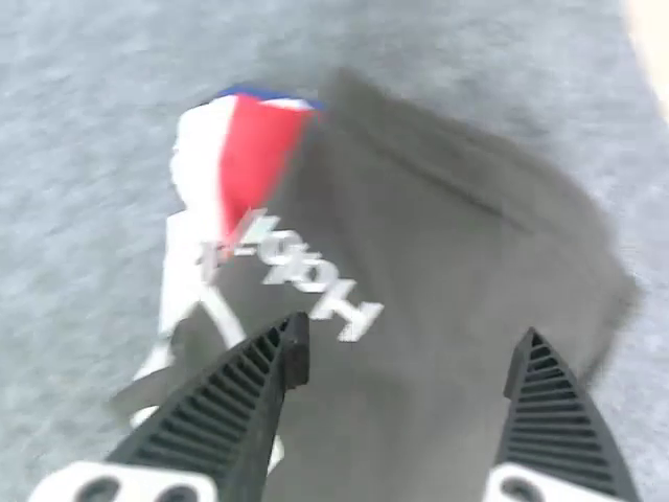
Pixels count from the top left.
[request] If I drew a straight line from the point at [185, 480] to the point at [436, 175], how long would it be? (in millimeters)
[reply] 202 millimeters
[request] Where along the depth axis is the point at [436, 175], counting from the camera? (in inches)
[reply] 9.7 inches
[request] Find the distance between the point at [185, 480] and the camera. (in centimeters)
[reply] 7.3 centimeters
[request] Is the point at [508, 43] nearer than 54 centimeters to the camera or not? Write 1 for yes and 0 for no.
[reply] 1
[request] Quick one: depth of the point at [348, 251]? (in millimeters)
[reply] 215 millimeters
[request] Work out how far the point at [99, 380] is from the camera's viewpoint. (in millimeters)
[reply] 238 millimeters
